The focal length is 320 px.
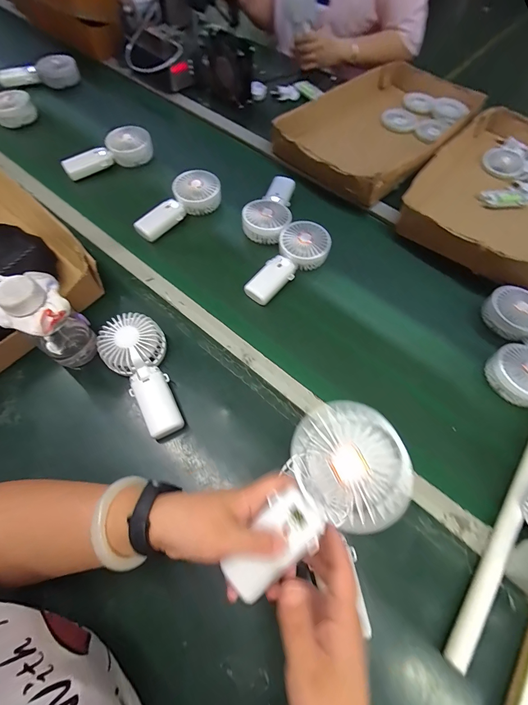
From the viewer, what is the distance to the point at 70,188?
639 millimetres

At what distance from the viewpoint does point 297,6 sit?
2.862 ft

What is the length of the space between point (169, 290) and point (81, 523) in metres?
0.351

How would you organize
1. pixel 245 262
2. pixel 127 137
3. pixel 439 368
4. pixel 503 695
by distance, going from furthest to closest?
pixel 127 137 > pixel 245 262 > pixel 439 368 > pixel 503 695

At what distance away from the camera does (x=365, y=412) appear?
0.256 meters

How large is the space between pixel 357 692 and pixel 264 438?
24.5 centimetres

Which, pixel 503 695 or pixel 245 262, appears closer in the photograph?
pixel 503 695

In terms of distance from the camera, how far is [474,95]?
2.523ft

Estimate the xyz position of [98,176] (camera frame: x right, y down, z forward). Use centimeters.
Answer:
(-33.6, -35.7, 64.2)

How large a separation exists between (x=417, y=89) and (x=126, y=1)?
29.64 inches

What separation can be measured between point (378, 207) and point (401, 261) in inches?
5.51

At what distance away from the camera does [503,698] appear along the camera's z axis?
0.314 metres

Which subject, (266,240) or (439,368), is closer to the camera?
(439,368)

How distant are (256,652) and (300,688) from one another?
0.503ft

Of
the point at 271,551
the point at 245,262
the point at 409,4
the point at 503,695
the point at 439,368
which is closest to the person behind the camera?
the point at 271,551

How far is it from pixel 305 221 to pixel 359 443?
44.7 cm

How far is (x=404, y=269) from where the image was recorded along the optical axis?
586mm

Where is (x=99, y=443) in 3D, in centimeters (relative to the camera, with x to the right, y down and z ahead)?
(-22.6, 12.5, 43.5)

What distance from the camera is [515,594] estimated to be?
0.357m

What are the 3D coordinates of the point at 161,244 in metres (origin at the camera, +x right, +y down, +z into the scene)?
(-0.194, -0.204, 0.599)

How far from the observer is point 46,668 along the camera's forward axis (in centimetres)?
20.6

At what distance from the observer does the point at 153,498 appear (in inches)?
10.93

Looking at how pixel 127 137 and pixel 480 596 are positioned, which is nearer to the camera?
pixel 480 596
